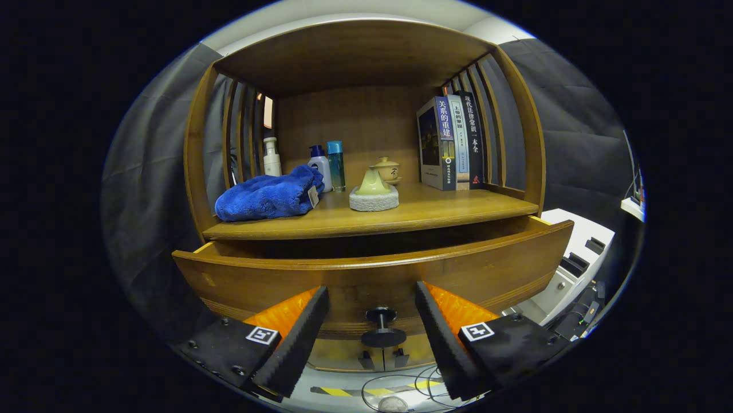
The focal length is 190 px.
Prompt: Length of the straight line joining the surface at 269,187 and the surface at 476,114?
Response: 45.2 centimetres

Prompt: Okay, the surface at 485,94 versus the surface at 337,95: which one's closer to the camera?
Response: the surface at 485,94

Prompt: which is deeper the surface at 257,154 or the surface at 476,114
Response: the surface at 257,154

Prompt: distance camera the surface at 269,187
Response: 24.7 centimetres

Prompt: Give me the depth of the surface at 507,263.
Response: 14.7 centimetres

